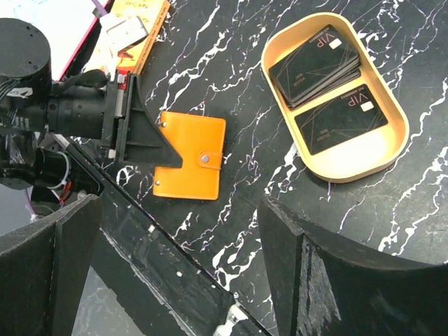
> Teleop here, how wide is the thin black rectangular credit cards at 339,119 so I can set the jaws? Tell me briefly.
I'd say 0.050 meters.
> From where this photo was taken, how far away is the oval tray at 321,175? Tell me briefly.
Roughly 0.327 meters.
